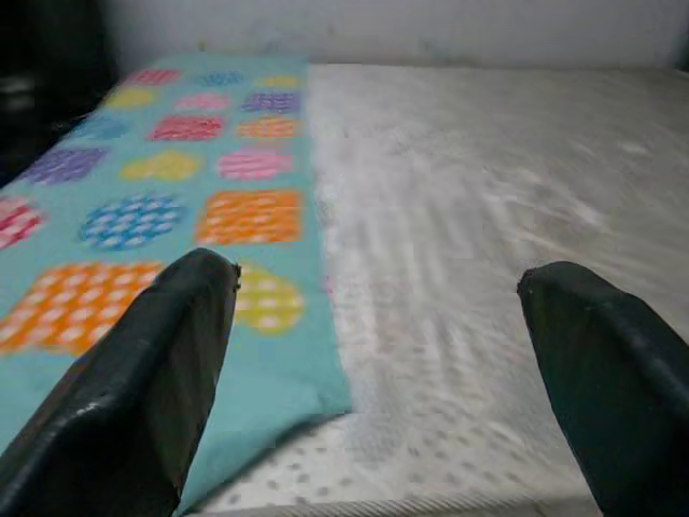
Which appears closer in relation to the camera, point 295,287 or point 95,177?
point 295,287

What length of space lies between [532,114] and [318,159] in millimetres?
578

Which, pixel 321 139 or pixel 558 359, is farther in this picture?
pixel 321 139

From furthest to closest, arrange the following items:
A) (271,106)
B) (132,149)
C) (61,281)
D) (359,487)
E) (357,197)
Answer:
(271,106) → (132,149) → (357,197) → (61,281) → (359,487)

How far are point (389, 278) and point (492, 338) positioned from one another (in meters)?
0.138

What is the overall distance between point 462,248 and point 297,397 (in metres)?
0.321

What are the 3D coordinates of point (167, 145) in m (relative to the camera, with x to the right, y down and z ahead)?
(-0.329, -0.201, 0.813)

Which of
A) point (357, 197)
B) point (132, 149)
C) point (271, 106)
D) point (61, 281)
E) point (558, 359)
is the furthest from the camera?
point (271, 106)

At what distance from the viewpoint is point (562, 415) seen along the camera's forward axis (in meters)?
0.087

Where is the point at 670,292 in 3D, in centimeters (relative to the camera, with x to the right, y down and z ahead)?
(38.6, 4.5, 52.4)

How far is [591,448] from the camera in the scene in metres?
0.077

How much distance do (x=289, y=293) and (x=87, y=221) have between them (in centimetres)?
32.0

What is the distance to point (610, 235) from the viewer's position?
0.625 meters

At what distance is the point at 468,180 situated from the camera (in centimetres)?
75.2

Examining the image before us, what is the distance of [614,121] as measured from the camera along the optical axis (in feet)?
3.410

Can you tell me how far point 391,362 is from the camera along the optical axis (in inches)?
16.89

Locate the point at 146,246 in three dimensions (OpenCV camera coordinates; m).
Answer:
(-0.252, -0.011, 0.560)

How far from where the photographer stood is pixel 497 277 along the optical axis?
21.24 inches

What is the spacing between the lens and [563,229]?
632mm

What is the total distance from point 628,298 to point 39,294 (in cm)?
55.9

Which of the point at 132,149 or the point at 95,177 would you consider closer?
the point at 95,177

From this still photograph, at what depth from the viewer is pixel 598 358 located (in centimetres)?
7.4

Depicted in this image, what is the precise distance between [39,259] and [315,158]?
452 millimetres
